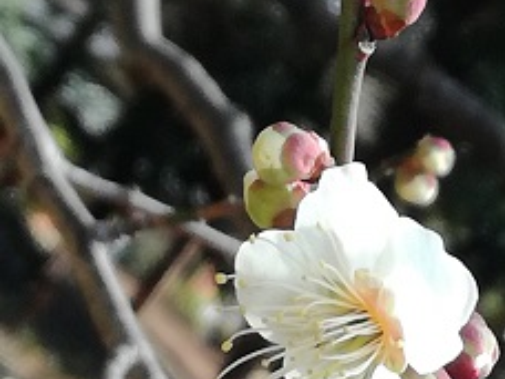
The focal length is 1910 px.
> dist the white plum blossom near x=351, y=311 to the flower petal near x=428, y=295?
1.4 centimetres
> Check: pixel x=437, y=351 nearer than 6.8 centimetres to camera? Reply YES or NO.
NO
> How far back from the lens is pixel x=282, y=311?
16.5 centimetres
